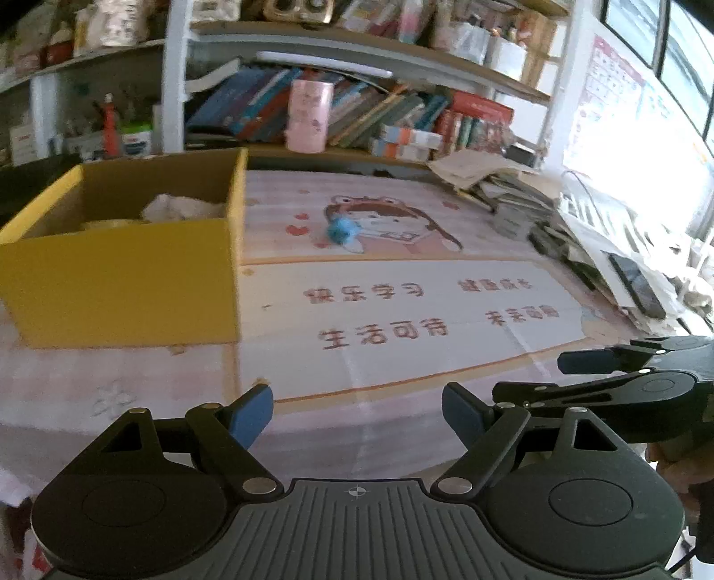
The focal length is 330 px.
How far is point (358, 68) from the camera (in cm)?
61.3
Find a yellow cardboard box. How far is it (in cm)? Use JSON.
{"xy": [142, 284], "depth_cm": 21.0}
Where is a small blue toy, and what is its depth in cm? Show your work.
Location: (343, 230)
Edges: (330, 220), (352, 239)
Size in the image = sqrt((352 - 330)^2 + (239 - 220)^2) = 29 px
Actual size ≈ 3.9 cm
Distance = focal length * actual size / size in the image = 330 * 3.9 / 29 = 44.4 cm
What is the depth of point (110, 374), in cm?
21.8
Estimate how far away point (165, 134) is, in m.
0.530
